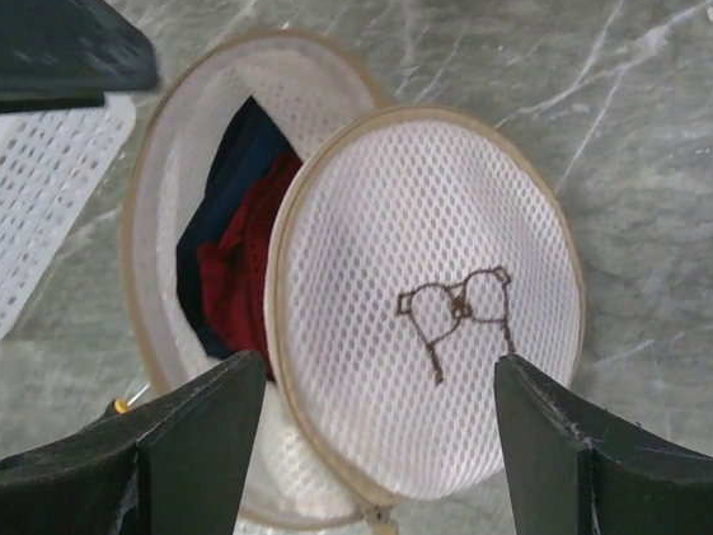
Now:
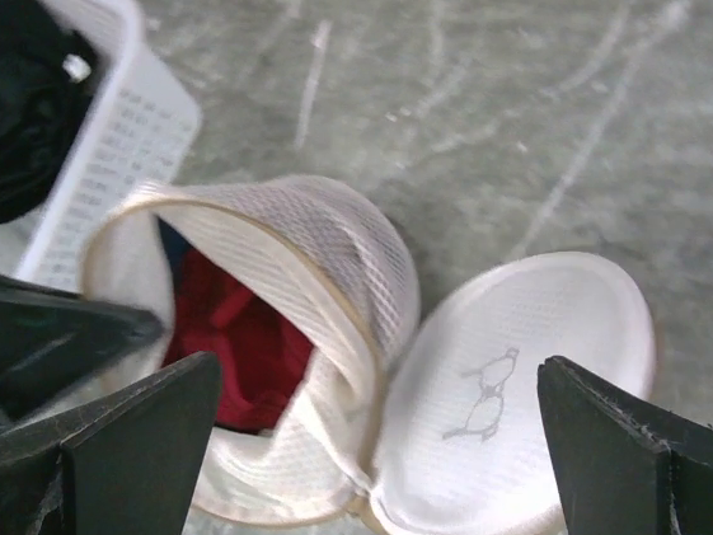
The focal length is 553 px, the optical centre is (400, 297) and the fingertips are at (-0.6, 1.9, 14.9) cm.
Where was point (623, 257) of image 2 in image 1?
[607, 282]
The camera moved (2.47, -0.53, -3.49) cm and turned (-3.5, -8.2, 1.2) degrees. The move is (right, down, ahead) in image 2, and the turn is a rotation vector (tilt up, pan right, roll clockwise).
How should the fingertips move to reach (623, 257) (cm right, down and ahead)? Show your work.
Same point in image 1: (607, 282)
Lens distortion: small
With the camera's turn undone = (607, 282) rotated by (3.5, 8.2, -1.2) degrees = (703, 240)
Disparity in x = 703 − 623 = 80 px
Pixels from centre = 703 − 400 = 303 px
Depth = (focal length × move right − pixels from centre × move ahead) ÷ disparity = (553 × 2.47 − 303 × (-3.49)) ÷ 80 = (1365.91 − (-1057.47)) ÷ 80 = 2423.38 ÷ 80 = 30.3 cm
Right of the camera = (x − centre x) × depth ÷ focal length = (623 − 400) × 30.3 ÷ 553 = 12.2 cm
Down from the camera = (y − centre y) × depth ÷ focal length = (257 − 297) × 30.3 ÷ 553 = -2.2 cm
Offset = (right, down, depth) − fingertips = (12.2, -2.2, 30.3) − (-0.6, 1.9, 14.9) = (12.8, -4.1, 15.4) cm
Between the fingers? no
